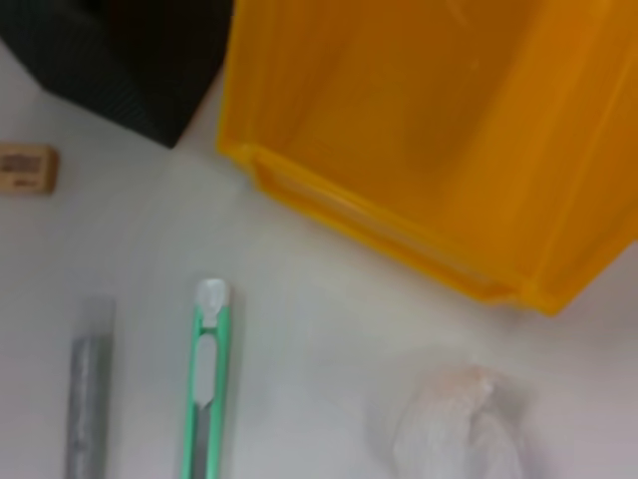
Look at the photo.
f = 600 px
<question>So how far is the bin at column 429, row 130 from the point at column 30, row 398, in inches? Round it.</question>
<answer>Approximately 9 in</answer>
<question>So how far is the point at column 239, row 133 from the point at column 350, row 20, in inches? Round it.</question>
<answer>Approximately 4 in</answer>
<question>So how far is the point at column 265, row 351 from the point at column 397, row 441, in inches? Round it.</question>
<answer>Approximately 3 in</answer>
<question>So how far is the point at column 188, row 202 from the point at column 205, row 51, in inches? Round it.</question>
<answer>Approximately 3 in</answer>
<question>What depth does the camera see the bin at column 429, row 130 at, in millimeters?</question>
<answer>Approximately 295 mm</answer>
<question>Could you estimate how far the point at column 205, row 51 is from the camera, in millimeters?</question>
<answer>Approximately 269 mm</answer>
